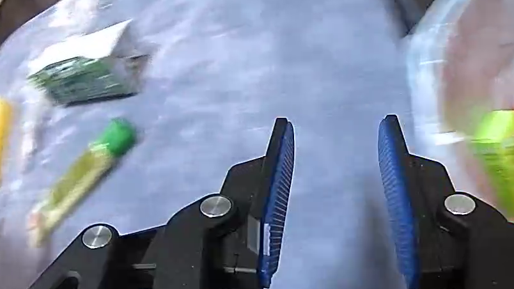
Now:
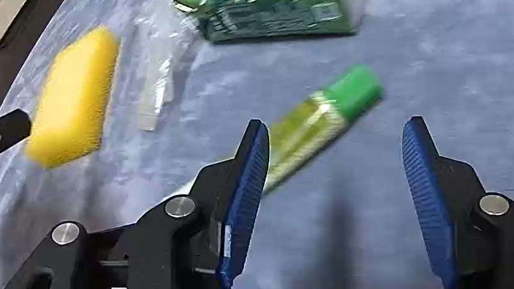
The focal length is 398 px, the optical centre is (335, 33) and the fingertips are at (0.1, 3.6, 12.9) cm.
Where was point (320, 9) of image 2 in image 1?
[104, 80]
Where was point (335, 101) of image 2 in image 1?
[103, 145]
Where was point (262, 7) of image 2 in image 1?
[74, 80]
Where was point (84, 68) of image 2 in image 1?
out of view
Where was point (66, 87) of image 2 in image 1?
out of view
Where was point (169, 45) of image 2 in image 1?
[35, 109]
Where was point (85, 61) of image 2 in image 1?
out of view
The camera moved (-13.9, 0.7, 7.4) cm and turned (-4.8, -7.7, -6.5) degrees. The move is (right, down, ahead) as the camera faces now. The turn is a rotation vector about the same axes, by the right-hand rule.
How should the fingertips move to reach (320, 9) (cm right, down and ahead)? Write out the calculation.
Same point in image 1: (104, 80)
Lens distortion: too large to triangulate
Estimated depth ≈ 23.0 cm
Right of the camera = (x − centre x) × depth ÷ focal length = (320 − 335) × 23.0 ÷ 398 = -0.9 cm
Down from the camera = (y − centre y) × depth ÷ focal length = (9 − 33) × 23.0 ÷ 398 = -1.4 cm
Offset = (right, down, depth) − fingertips = (-0.9, -1.4, 23.0) − (0.1, 3.6, 12.9) = (-1.0, -5.0, 10.1) cm
Is that point where the fingertips would close? no
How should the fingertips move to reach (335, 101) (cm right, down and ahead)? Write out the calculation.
Same point in image 1: (103, 145)
Lens distortion: too large to triangulate
Estimated depth ≈ 19.2 cm
Right of the camera = (x − centre x) × depth ÷ focal length = (335 − 335) × 19.2 ÷ 398 = 0.0 cm
Down from the camera = (y − centre y) × depth ÷ focal length = (101 − 33) × 19.2 ÷ 398 = 3.3 cm
Offset = (right, down, depth) − fingertips = (0.0, 3.3, 19.2) − (0.1, 3.6, 12.9) = (-0.1, -0.3, 6.3) cm
Is that point where the fingertips would close? no
